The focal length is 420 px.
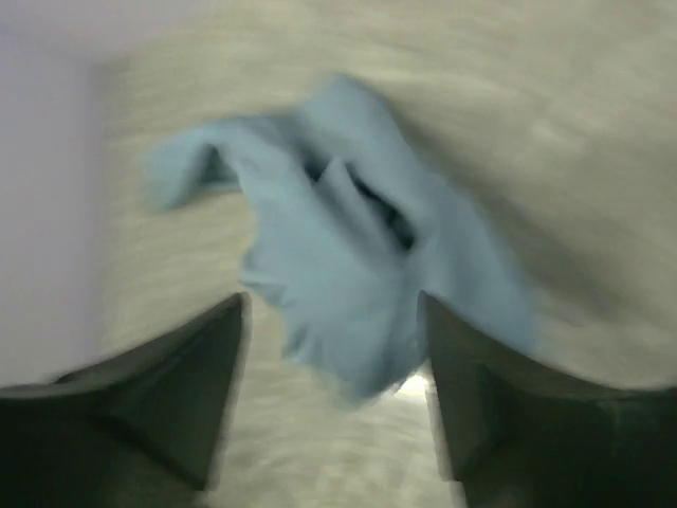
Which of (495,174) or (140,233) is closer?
(495,174)

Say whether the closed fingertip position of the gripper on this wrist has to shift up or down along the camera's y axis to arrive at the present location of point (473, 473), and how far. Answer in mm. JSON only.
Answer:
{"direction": "down", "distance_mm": 31}

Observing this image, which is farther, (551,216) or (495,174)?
(495,174)

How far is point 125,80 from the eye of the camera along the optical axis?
740 mm

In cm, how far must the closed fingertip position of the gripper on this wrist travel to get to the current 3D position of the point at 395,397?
28.2

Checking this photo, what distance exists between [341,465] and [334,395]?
7.2cm

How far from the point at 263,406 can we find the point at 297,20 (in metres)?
0.47

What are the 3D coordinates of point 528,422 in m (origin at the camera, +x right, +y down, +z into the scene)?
(0.028, 0.026, 0.063)

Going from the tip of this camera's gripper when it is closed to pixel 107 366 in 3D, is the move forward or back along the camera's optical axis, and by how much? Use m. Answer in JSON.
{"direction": "back", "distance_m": 0.066}

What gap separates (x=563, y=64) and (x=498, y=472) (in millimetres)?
343

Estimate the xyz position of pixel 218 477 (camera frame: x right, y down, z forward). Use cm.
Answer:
(-17.0, 29.9, 54.7)

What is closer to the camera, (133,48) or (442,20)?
(442,20)

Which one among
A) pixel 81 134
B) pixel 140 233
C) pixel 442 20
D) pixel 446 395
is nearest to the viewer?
pixel 446 395

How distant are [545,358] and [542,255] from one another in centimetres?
8.0

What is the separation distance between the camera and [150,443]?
81 mm

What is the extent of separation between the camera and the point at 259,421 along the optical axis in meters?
0.51

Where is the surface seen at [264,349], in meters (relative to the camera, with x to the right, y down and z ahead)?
(-0.099, 0.119, 0.505)

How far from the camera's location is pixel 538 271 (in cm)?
32.9

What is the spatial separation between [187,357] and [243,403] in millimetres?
464

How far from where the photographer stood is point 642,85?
0.964ft

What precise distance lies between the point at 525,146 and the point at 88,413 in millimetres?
350

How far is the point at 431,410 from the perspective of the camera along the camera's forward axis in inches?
14.83

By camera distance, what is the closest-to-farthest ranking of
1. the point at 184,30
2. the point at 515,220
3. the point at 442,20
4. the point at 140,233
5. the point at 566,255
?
the point at 566,255
the point at 515,220
the point at 442,20
the point at 184,30
the point at 140,233

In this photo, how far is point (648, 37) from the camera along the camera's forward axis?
0.29 m

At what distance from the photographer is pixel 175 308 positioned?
619 mm

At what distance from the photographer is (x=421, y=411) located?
1.255ft

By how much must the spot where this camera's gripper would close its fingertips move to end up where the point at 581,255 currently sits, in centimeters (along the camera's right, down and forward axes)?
(18.2, -1.6, 16.3)
